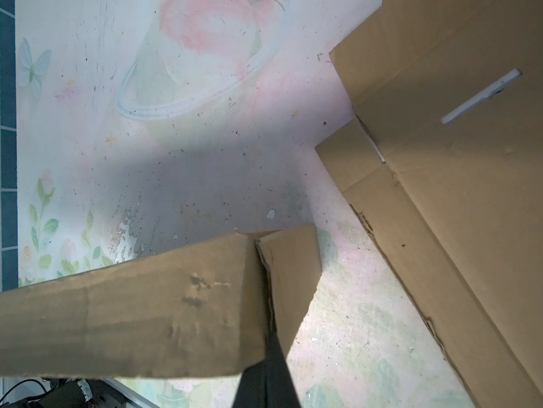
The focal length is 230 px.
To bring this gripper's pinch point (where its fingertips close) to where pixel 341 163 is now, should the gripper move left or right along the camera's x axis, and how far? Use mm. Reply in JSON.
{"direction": "right", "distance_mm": 73}

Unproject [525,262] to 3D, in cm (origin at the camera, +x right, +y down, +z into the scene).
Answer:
(20.2, 4.3, 18.9)

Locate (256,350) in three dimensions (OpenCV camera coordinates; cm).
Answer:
(-0.5, 4.8, 7.8)

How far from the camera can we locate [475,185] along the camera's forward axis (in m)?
0.199

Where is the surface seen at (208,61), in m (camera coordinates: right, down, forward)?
(-0.079, -0.165, 0.291)

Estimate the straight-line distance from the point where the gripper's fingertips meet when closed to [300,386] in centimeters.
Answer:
22.1

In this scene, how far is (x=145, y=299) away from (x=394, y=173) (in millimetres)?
218

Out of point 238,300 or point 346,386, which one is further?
point 346,386

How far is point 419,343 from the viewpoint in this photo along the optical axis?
216 mm

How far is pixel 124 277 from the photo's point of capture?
0.107 meters

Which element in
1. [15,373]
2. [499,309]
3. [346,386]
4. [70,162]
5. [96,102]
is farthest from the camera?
[70,162]

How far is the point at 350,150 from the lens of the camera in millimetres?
227

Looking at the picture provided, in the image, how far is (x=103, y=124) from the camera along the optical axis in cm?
36.1

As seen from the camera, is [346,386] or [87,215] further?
[87,215]

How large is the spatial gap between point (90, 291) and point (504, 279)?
295 mm

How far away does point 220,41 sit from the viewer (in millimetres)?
284

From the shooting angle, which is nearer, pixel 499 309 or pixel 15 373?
pixel 15 373

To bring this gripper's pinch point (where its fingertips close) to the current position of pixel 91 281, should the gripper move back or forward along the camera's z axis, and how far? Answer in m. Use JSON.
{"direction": "forward", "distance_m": 0.023}

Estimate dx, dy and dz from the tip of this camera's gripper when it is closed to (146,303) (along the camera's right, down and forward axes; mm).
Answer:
(-49, -14, 4)

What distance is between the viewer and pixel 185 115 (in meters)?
0.304

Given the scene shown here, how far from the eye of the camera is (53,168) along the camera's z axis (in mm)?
414

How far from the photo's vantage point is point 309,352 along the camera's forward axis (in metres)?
0.253

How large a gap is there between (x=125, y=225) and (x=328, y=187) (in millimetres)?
312

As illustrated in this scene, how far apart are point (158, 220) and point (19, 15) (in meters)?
0.488

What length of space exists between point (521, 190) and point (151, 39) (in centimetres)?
43.7

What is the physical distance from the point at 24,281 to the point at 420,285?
0.716 m

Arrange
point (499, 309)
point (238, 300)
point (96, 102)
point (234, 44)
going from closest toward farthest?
point (238, 300), point (499, 309), point (234, 44), point (96, 102)
